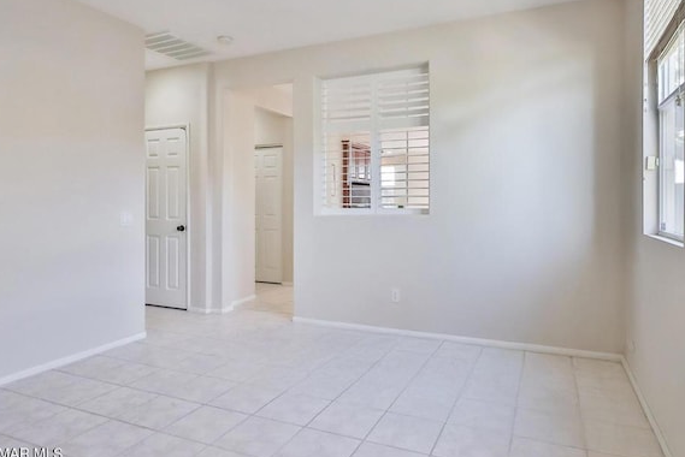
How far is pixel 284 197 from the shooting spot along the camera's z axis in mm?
6376

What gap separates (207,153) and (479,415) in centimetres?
368

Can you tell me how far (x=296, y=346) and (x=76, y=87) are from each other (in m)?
2.63

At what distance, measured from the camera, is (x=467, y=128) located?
3553 millimetres

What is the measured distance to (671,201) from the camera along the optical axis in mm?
2329

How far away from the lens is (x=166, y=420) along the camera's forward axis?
2.41 meters

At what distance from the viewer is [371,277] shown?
402cm

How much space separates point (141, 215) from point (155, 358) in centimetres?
126

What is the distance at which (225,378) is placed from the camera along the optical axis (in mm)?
2984

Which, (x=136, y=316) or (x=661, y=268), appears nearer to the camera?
(x=661, y=268)

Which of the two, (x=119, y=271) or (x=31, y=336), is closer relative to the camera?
(x=31, y=336)

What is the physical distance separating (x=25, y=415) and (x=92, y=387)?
1.31 feet

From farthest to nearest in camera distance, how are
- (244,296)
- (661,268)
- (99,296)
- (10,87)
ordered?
(244,296), (99,296), (10,87), (661,268)

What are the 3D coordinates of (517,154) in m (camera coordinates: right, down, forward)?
(1.39, -0.59, 3.40)

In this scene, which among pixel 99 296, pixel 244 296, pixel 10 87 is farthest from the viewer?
pixel 244 296

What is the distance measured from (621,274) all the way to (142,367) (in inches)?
141

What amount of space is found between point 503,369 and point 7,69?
391 cm

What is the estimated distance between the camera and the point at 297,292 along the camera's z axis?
172 inches

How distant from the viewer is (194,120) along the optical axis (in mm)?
4721

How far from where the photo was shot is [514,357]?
3295mm

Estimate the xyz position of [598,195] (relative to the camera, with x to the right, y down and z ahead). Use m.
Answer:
(1.92, -0.25, 3.17)

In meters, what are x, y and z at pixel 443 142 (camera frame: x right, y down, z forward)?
(0.86, -0.73, 3.64)

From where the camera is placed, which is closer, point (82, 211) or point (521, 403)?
point (521, 403)
